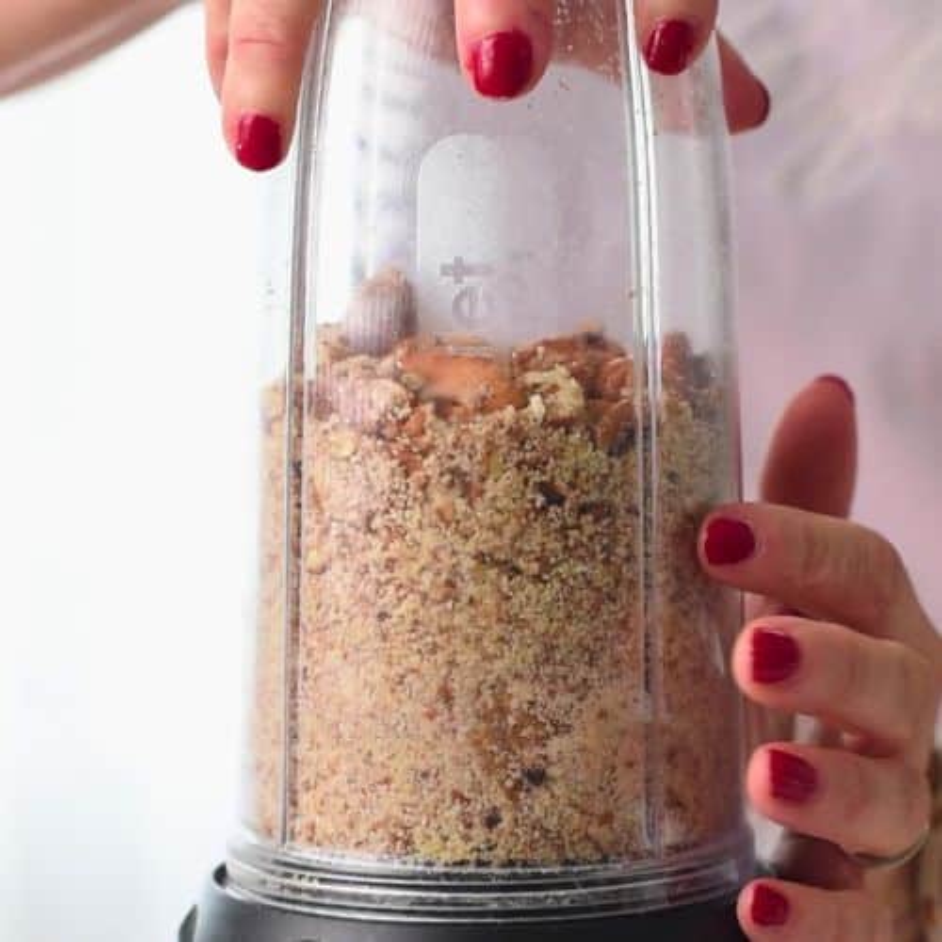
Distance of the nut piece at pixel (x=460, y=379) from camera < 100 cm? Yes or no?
yes

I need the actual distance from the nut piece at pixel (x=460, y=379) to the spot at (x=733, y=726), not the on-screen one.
approx 9 cm

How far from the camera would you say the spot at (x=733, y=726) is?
The depth is 47 cm.

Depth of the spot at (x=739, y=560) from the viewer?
About 45 cm from the camera.

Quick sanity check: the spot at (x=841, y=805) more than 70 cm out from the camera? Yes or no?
no

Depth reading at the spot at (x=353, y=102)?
About 46 cm from the camera.

